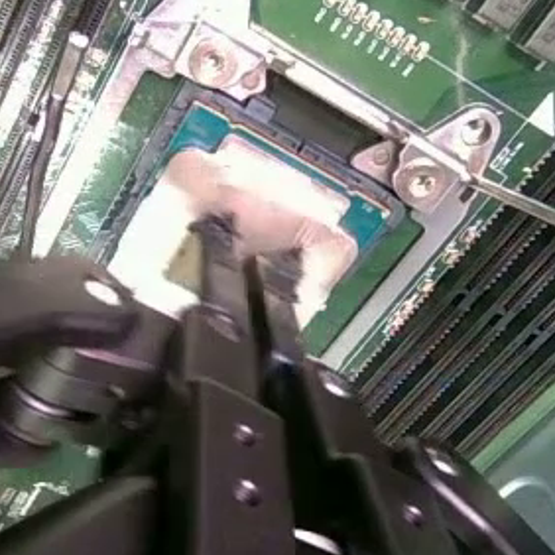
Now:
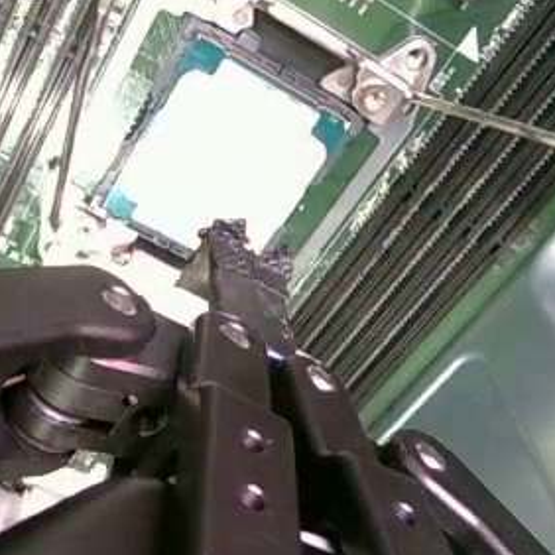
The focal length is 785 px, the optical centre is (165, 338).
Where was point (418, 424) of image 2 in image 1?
hidden
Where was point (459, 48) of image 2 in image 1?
[531, 118]
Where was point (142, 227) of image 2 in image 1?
hidden
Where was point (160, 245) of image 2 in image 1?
hidden
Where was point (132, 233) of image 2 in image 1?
hidden
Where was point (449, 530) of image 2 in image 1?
on the gripper
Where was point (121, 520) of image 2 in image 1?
on the gripper
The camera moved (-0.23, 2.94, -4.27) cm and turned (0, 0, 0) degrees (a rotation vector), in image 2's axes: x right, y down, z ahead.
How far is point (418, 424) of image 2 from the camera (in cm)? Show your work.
Same point in image 1: hidden, so can't triangulate
Depth ≈ 24.0 cm
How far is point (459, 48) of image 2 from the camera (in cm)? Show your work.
Same point in image 1: (531, 118)
Lens distortion: small
Corrected for the turn = (531, 118) rotated by (0, 0, 0) degrees = (531, 118)
Disparity in x = 531 - 459 = 72 px
Pixels from centre = 531 - 165 = 366 px
Depth = (focal length · move right - pixels from centre · move ahead) / disparity = (785 · (-0.23) - 366 · (-4.27)) / 72 = (-180.55 - (-1562.82)) / 72 = 1382.27 / 72 = 19.2 cm
